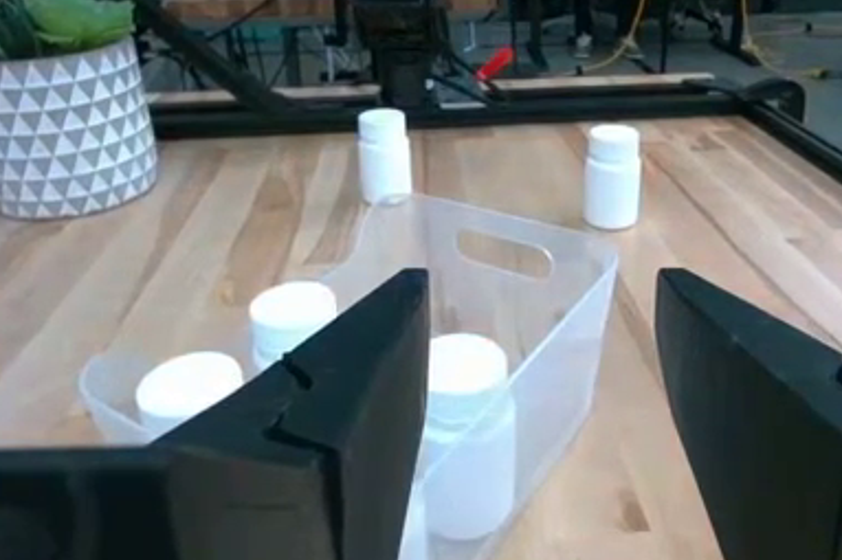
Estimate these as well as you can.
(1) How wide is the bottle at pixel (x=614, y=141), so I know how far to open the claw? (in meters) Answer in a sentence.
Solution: That'd be about 0.040 meters.
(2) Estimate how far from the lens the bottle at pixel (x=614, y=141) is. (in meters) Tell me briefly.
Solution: Roughly 0.509 meters from the viewpoint.
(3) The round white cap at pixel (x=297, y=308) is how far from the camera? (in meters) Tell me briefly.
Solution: Estimated at 0.295 meters.
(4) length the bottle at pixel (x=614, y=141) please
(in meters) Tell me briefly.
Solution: About 0.077 meters, I think.
